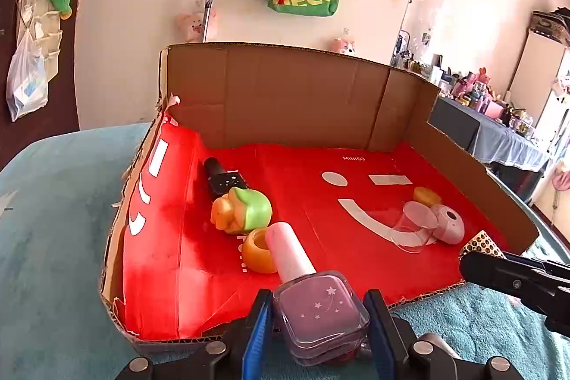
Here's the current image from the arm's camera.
Prompt: To end up at the pink nail polish bottle, does the cardboard tray at column 239, row 92 have to move farther from the camera or closer to it?
Response: closer

Prompt: Is the pink nail polish bottle more than 7 centimeters wide? Reply YES or NO.
Response: NO

Prompt: To place the cardboard tray at column 239, row 92 at the pink nail polish bottle, would a person move it down or up in the picture?
Response: down

